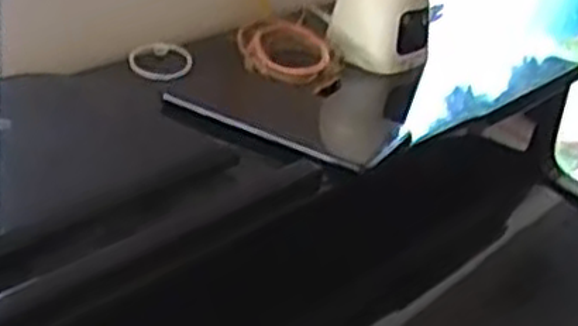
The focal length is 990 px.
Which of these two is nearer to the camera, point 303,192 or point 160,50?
point 303,192

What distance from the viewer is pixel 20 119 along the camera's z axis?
686 millimetres

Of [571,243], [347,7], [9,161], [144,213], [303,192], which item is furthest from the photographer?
[571,243]

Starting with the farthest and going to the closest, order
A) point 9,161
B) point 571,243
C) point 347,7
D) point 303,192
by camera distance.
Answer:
point 571,243, point 347,7, point 9,161, point 303,192

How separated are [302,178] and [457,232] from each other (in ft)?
1.12

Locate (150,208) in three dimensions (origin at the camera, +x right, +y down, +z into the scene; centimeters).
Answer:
(-7.6, 2.5, 55.0)

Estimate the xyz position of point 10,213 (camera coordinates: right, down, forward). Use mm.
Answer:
(-198, 36, 714)

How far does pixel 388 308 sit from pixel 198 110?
340 millimetres

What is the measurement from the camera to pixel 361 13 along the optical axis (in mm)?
773

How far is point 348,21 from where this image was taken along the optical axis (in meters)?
0.78

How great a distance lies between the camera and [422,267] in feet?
3.01

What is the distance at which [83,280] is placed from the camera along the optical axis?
0.52 m

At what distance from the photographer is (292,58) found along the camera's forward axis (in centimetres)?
75.8

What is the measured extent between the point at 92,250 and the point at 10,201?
21.0cm

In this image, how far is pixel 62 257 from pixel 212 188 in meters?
0.12

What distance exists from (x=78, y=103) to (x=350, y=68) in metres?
0.23

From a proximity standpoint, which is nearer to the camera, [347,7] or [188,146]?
[188,146]

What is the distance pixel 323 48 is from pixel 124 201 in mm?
272

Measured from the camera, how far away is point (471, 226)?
2.983ft

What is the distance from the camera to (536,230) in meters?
0.90

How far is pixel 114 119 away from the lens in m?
0.66

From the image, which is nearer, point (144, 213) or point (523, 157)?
point (144, 213)

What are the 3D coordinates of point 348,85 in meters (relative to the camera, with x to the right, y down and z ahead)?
(0.049, -0.063, 0.801)
